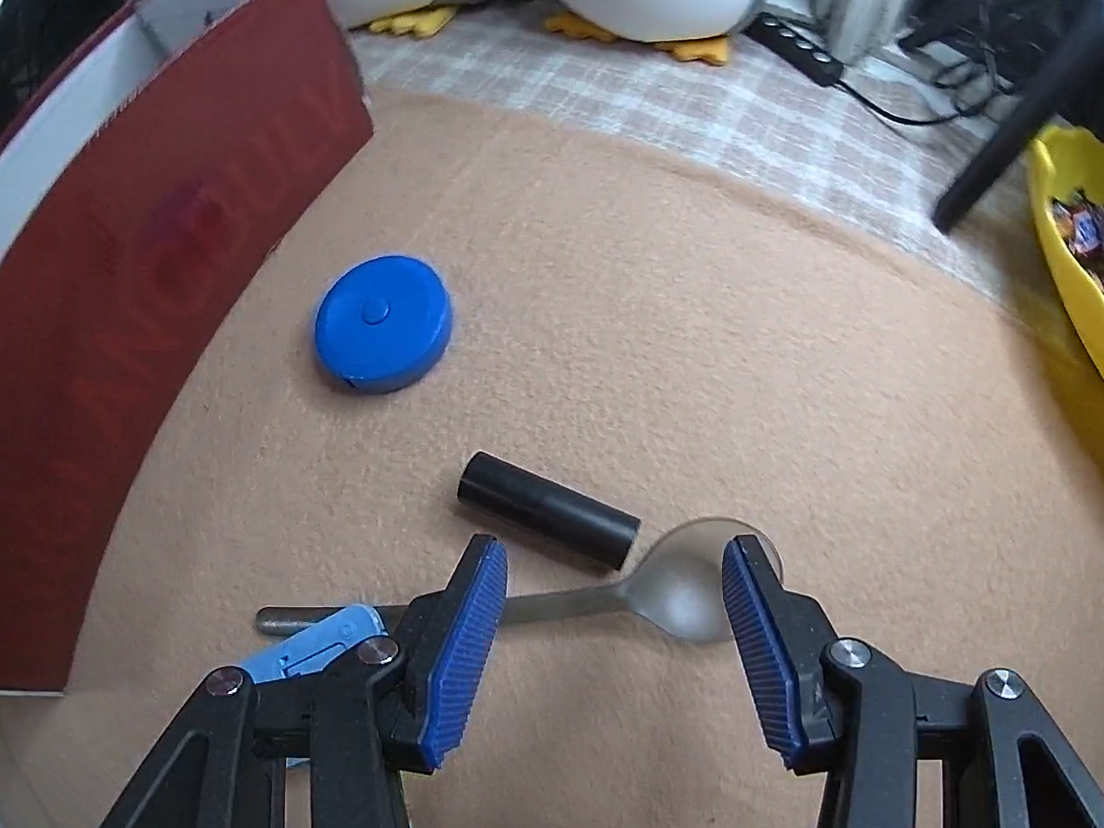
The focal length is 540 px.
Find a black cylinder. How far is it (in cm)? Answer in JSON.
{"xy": [548, 510], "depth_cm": 14.7}
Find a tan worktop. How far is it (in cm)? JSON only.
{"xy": [785, 368], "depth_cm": 18.1}
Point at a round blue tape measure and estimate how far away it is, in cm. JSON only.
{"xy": [381, 323], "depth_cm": 16.7}
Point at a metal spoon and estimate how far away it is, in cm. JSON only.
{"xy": [610, 601], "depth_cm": 14.7}
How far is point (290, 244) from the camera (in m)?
0.20
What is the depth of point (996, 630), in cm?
14.8
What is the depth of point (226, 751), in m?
0.05
